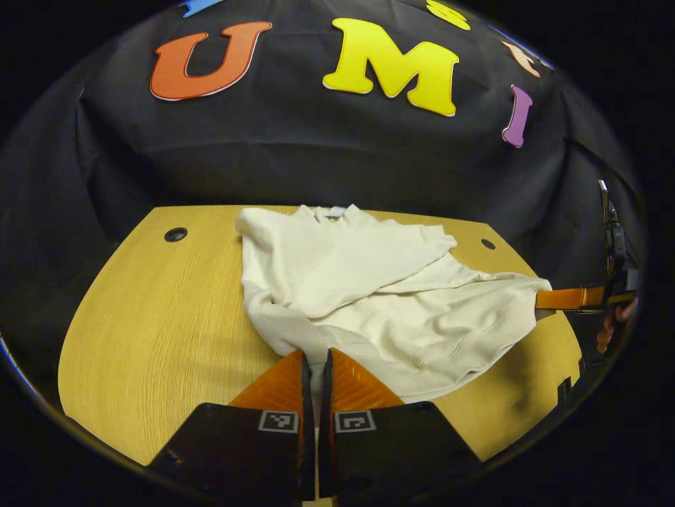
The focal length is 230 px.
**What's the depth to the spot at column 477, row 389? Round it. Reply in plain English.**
Its depth is about 0.21 metres.

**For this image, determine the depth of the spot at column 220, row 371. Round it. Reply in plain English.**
That's 0.20 metres.

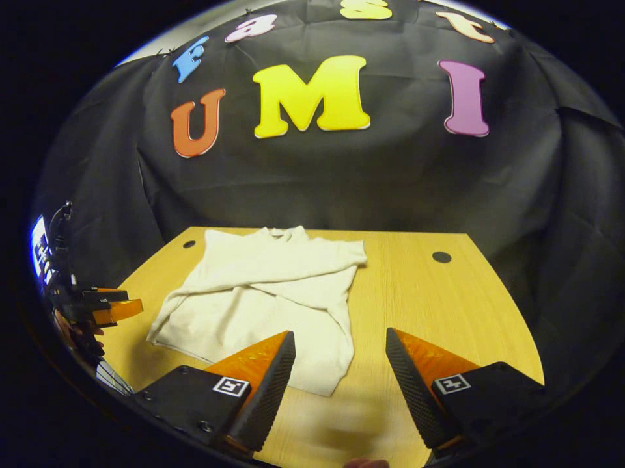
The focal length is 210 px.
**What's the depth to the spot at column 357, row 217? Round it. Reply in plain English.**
Its depth is about 0.66 metres.

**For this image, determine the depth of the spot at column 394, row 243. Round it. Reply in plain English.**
That's 0.57 metres.

